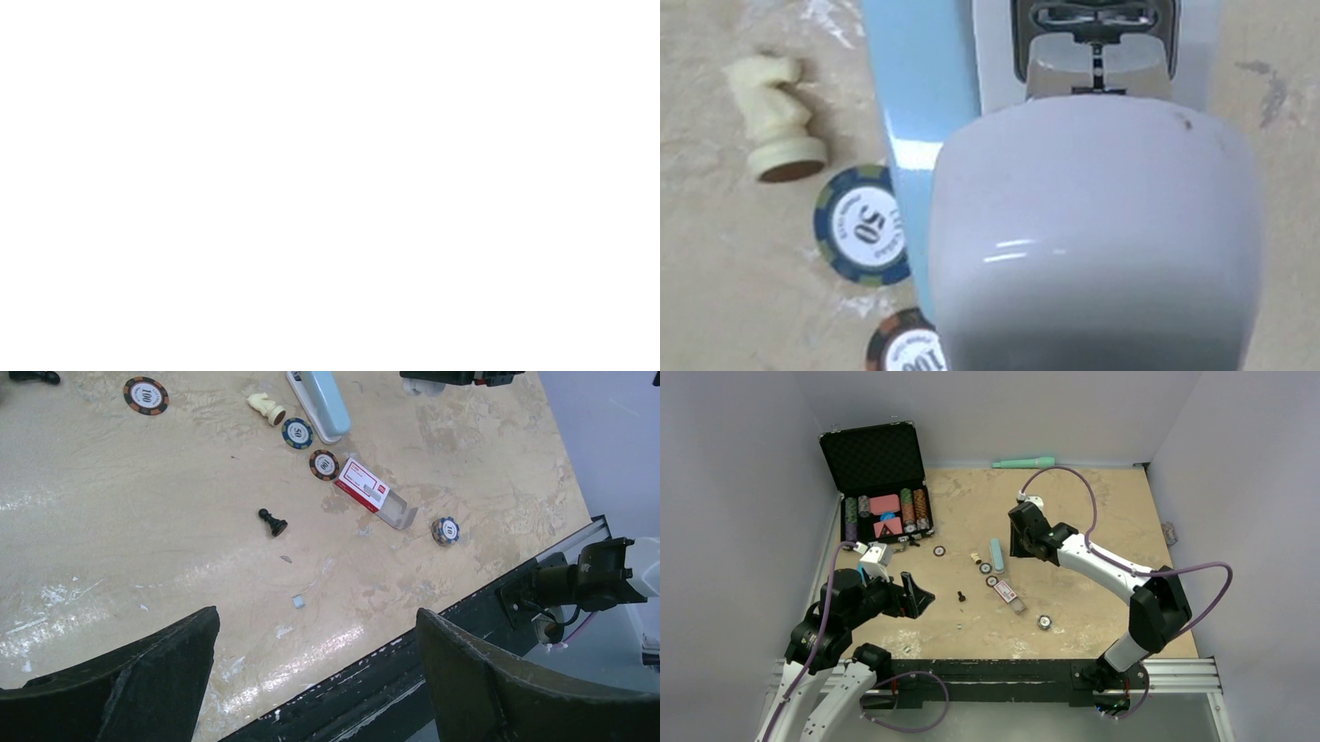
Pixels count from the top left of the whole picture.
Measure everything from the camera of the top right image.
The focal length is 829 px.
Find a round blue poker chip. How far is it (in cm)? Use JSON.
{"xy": [862, 223], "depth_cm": 26.8}
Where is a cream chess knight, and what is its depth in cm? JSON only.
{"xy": [776, 117], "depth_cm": 25.2}
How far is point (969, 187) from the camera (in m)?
0.066
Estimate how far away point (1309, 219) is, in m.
0.250
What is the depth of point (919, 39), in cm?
20.6
